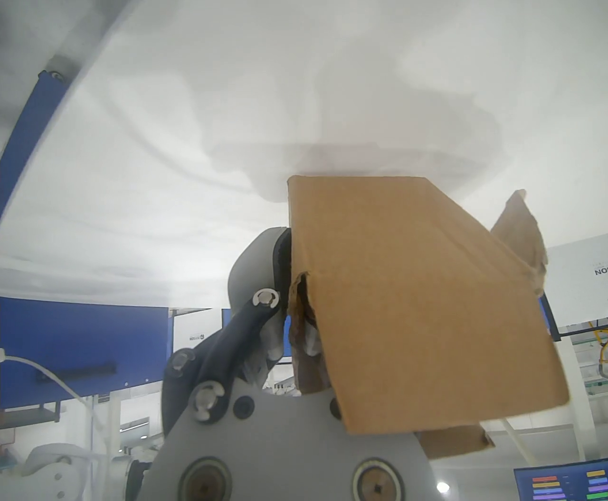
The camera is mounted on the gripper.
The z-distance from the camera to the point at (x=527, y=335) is 6.3 cm.
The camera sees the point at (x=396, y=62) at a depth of 7.8 cm.
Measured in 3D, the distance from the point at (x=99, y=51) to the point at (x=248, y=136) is 5.7 cm.
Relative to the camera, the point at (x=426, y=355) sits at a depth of 6.0 cm.
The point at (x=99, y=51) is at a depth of 6.3 cm.
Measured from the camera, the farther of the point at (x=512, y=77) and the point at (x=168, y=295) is the point at (x=168, y=295).
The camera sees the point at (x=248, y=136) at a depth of 10.3 cm.
